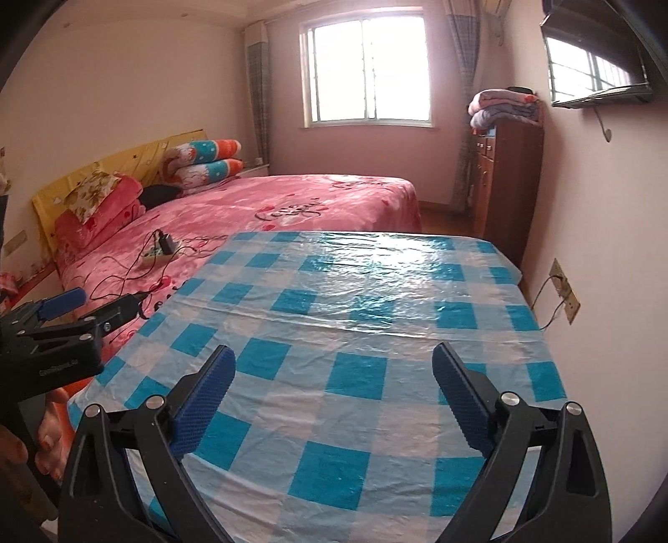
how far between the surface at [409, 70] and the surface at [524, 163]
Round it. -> 66 inches
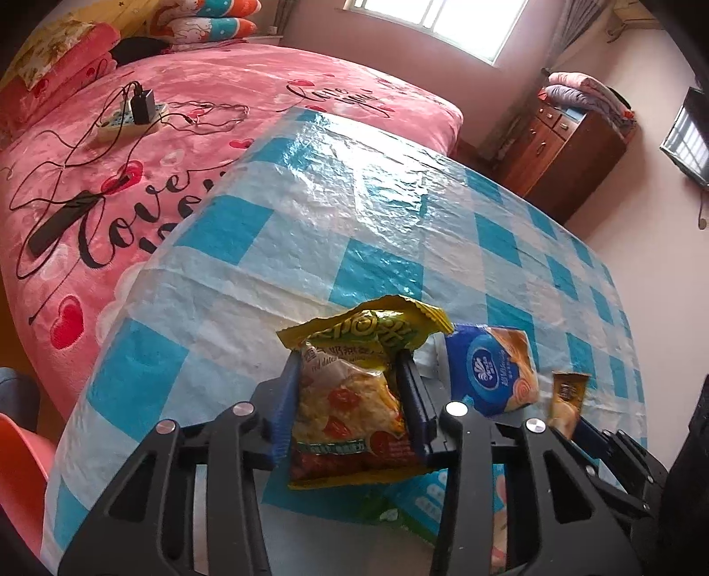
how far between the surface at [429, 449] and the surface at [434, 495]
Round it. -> 3 inches
